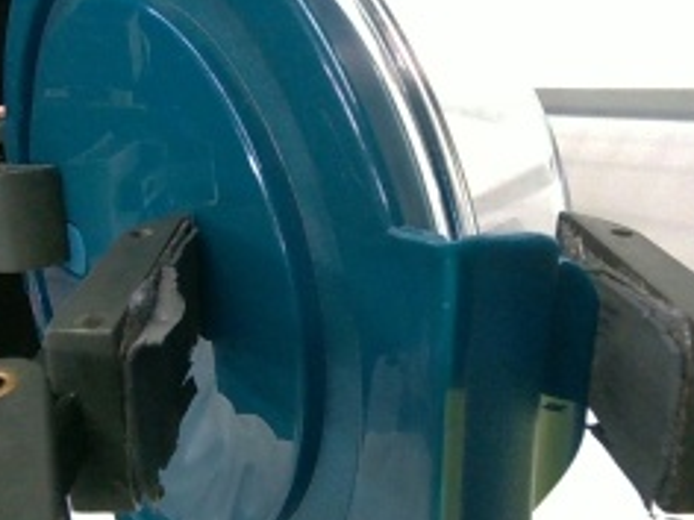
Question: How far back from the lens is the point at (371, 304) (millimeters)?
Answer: 74

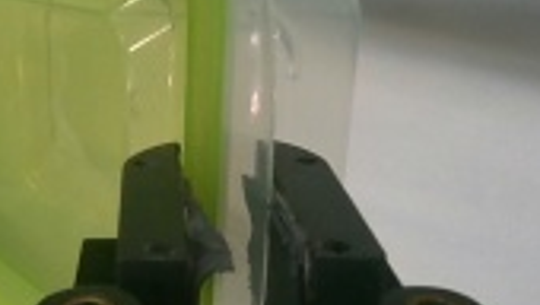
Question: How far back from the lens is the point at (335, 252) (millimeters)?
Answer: 78

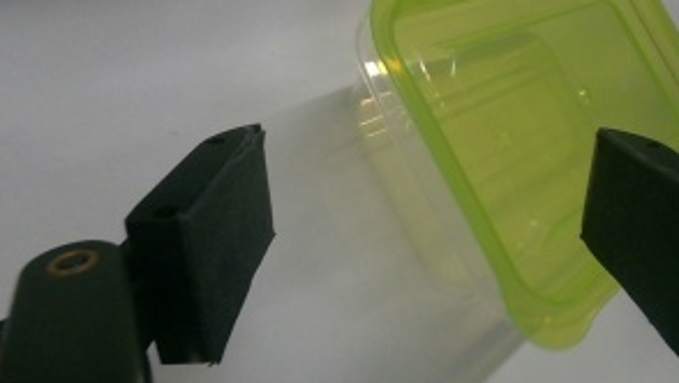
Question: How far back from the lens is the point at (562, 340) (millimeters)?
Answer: 133

